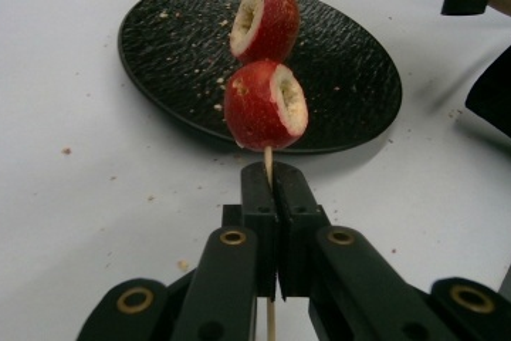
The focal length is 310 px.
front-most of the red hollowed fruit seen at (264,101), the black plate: The red hollowed fruit
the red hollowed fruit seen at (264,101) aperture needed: 0.9 in
